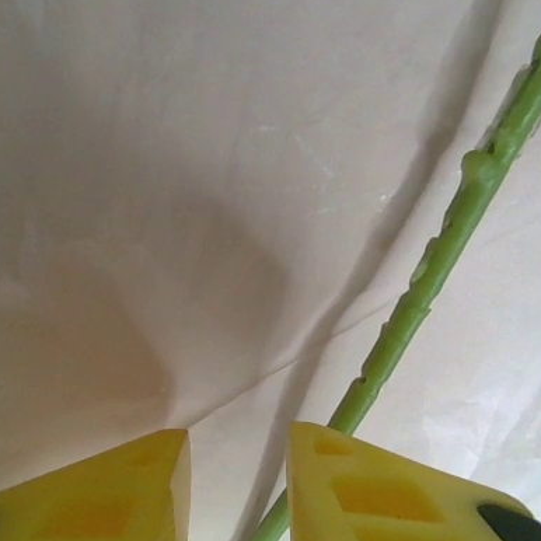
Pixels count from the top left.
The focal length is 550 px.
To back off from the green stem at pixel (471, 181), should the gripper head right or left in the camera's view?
left

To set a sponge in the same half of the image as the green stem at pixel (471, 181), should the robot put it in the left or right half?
right

